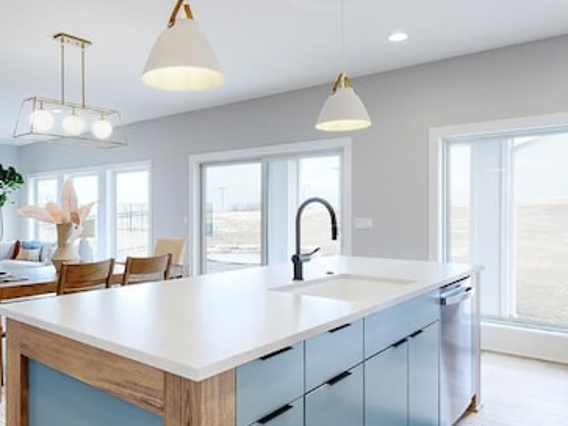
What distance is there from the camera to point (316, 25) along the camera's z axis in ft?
12.0

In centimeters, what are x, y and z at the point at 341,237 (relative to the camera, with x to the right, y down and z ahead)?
(58, 26, 524)

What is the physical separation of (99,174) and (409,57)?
5.31 m

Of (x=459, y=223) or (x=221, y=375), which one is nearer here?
(x=221, y=375)

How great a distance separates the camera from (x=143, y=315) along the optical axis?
61.7 inches

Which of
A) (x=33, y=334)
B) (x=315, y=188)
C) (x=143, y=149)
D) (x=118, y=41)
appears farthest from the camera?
(x=143, y=149)

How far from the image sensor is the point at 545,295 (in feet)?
14.5

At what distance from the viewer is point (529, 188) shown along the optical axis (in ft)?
14.8

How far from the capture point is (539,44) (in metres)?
4.23

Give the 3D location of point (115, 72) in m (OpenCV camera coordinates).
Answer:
(-1.66, -1.38, 4.57)

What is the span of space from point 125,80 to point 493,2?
334 centimetres

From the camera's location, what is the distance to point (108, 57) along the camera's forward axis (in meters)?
4.10

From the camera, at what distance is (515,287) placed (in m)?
4.56

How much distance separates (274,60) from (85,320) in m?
3.49

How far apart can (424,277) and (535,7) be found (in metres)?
2.23

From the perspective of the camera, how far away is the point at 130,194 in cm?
746

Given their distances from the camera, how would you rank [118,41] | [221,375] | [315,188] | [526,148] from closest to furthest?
[221,375] < [118,41] < [526,148] < [315,188]

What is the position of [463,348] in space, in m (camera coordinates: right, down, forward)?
(0.95, 0.73, 2.78)

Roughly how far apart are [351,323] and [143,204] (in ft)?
20.2

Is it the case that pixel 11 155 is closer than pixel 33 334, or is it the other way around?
pixel 33 334

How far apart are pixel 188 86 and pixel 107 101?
395 centimetres

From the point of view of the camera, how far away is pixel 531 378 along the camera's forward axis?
3.77 meters

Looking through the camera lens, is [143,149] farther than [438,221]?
Yes
